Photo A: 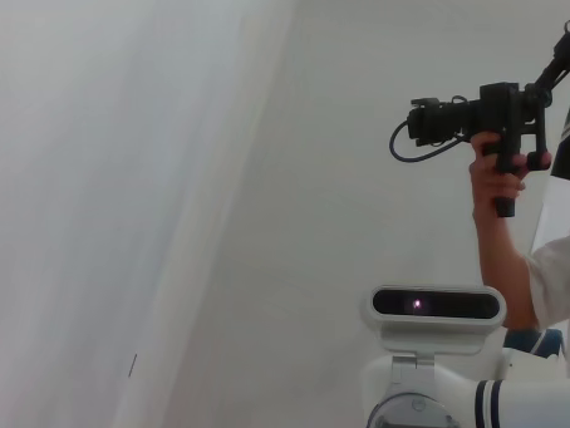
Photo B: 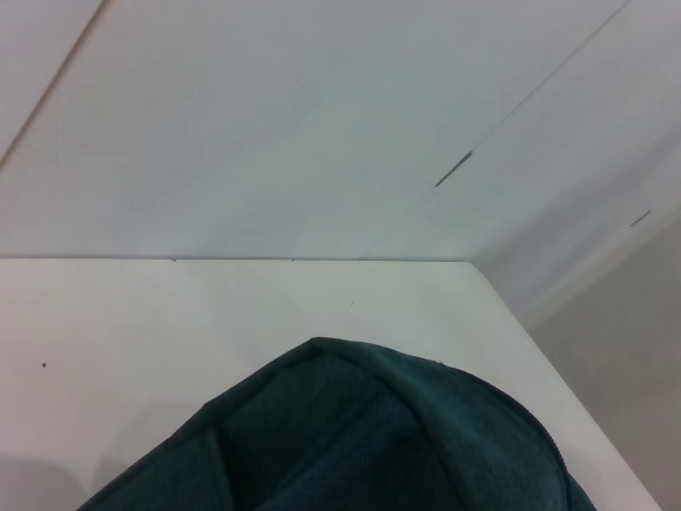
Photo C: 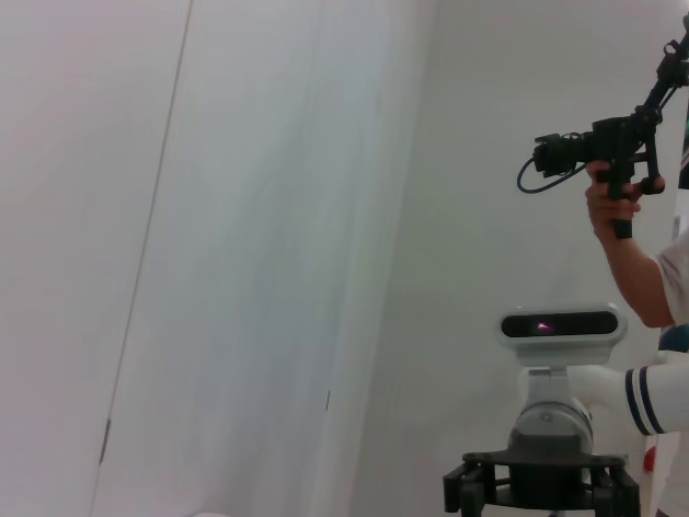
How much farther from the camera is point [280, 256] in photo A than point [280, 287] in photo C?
0.56 m
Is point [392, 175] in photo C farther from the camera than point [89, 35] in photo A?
Yes
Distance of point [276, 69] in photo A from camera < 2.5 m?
Yes
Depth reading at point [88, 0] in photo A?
0.80 m
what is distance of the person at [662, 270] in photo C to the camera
1.00 m
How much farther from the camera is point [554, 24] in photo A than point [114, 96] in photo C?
1.02 m
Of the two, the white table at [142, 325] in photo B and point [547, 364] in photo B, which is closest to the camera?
The white table at [142, 325] in photo B
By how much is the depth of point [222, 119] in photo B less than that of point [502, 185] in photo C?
1.23 m
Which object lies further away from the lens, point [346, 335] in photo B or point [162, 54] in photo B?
Point [346, 335] in photo B
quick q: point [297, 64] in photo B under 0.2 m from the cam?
No
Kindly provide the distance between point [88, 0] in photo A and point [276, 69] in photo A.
0.87 m
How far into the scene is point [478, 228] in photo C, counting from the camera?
1.60 m
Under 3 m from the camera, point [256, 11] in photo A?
Yes
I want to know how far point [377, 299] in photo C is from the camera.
1.56 m
